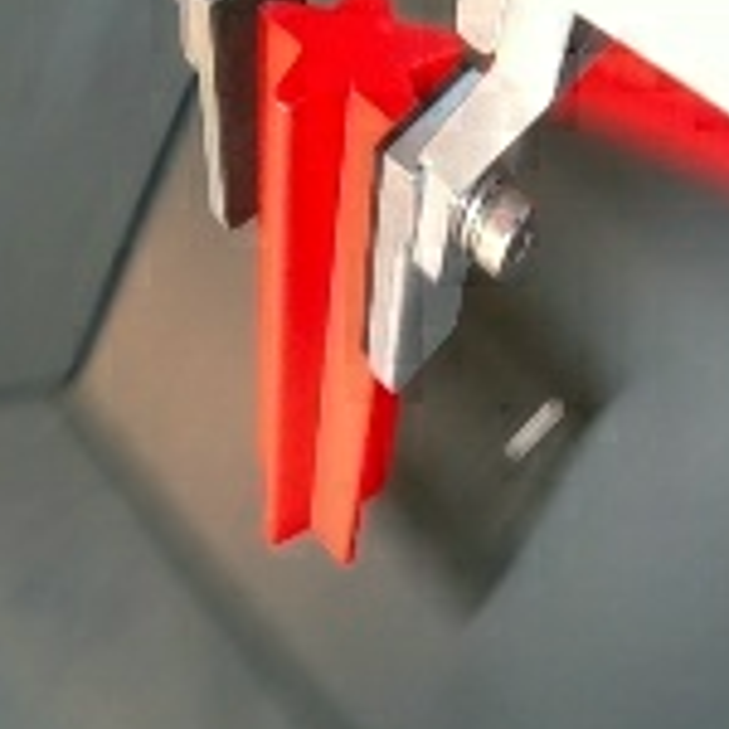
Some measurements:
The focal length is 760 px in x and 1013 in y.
distance camera the point at (x=157, y=537)
1: 102.3 centimeters
2: 50.2 centimeters
=> 2
Can you tell me whether the point at (x=119, y=104) or the point at (x=668, y=658) is closer to the camera?
1: the point at (x=668, y=658)
2: the point at (x=119, y=104)
=> 1
How far is the point at (x=668, y=629) from me, looking through this camera?
1: 25.2 centimeters
2: 39.2 centimeters
=> 2
How far does the point at (x=716, y=532) lie from the point of view of this shot?
1: 288.2 centimeters
2: 74.8 centimeters
3: 146.9 centimeters
4: 38.1 centimeters
=> 4
Camera distance of the point at (x=668, y=318)?
1: 38.6 centimeters
2: 21.5 centimeters
=> 1
What's the distance to the point at (x=590, y=449) from the camera position?
1: 12.3 centimeters
2: 40.3 centimeters
3: 22.3 centimeters
=> 2
how far apart the point at (x=119, y=104) and the point at (x=668, y=318)
1: 56.4 centimeters
2: 33.2 centimeters
=> 2
